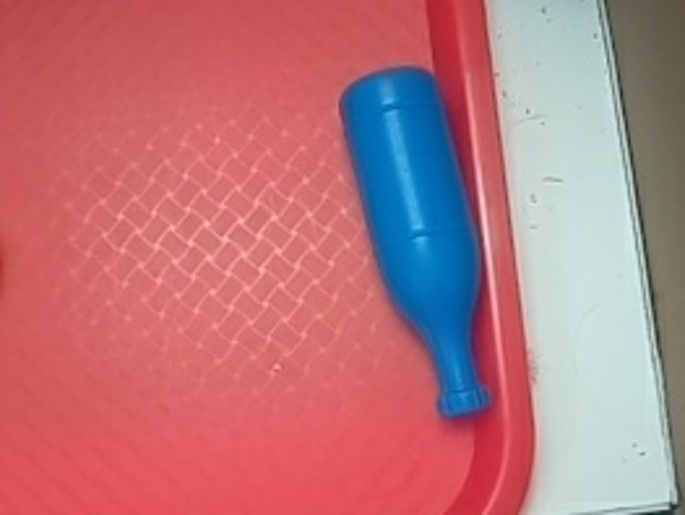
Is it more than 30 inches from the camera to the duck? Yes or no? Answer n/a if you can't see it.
n/a
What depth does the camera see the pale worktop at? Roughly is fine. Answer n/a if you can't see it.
12 inches
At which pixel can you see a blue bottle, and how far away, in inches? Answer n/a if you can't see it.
<415, 219>, 11 inches
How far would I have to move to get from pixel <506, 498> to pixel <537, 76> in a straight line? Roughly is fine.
6 inches
